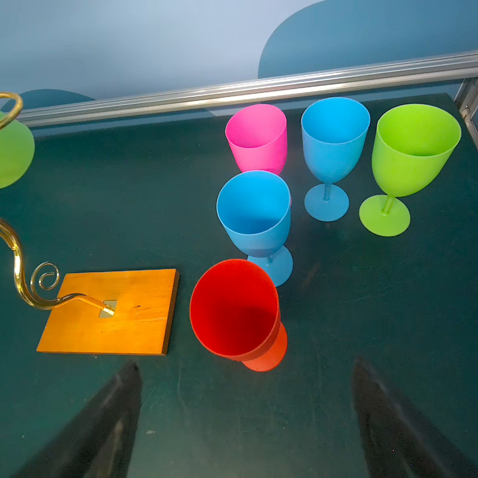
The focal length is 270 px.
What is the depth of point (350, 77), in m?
0.52
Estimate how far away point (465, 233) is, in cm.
39.6
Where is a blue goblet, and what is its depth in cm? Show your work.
Location: (335, 120)
Opposite edges: (311, 216), (341, 97)
Apparent size = √((341 - 311)² + (216 - 97)²) = 123 px
Physical size ≈ 18.1 cm
Depth = focal length × physical size / apparent size = 270 × 18.1 / 123 = 39.7 cm
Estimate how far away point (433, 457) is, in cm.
6.9
